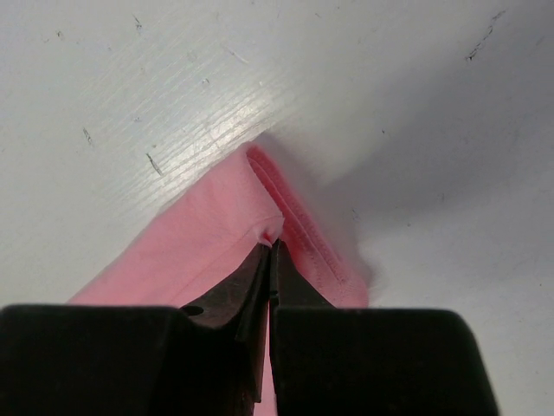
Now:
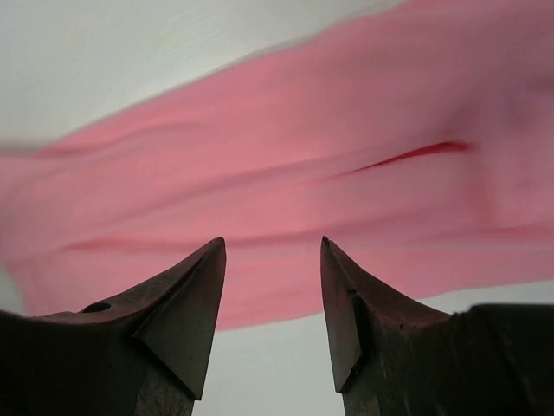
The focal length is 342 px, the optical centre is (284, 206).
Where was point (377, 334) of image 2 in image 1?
on the gripper
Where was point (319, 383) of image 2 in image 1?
out of view
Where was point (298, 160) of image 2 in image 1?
hidden
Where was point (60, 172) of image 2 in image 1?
out of view
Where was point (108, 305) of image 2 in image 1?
on the gripper
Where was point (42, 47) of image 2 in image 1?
out of view
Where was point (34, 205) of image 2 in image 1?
out of view
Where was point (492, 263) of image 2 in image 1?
out of view
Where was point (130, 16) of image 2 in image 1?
out of view
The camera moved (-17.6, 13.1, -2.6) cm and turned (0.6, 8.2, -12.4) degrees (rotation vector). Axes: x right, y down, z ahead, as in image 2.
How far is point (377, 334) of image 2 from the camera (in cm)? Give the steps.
Same point in image 1: it moves with the camera, so can't triangulate
Estimated depth ≈ 5.9 cm
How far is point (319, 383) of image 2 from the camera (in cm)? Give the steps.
Same point in image 1: out of view, so can't triangulate
Estimated depth ≈ 31.4 cm
